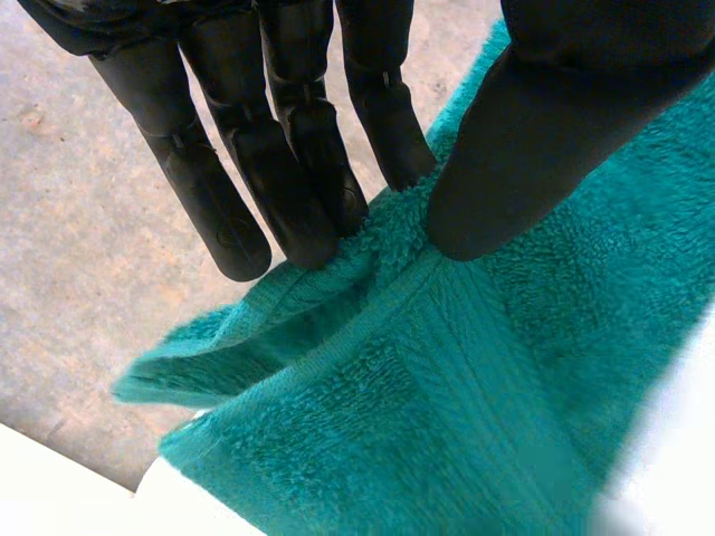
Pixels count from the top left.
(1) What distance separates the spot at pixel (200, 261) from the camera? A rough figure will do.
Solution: 25 in
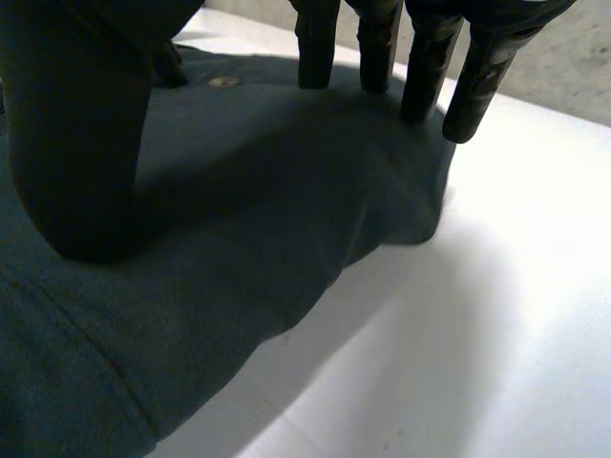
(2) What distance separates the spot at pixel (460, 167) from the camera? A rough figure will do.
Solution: 12 in
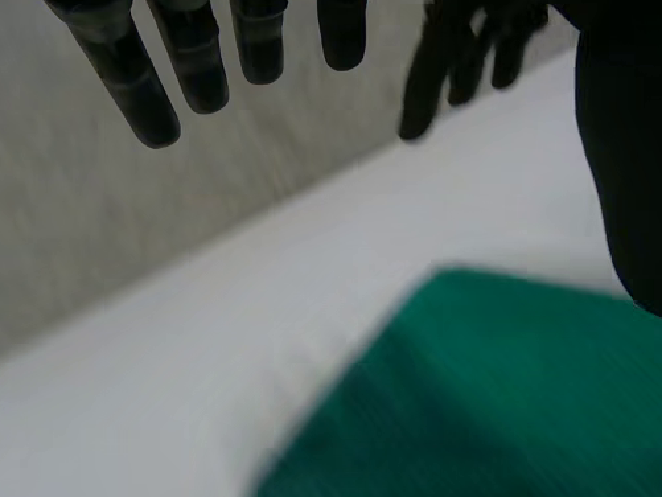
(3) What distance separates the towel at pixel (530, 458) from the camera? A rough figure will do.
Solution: 8 in
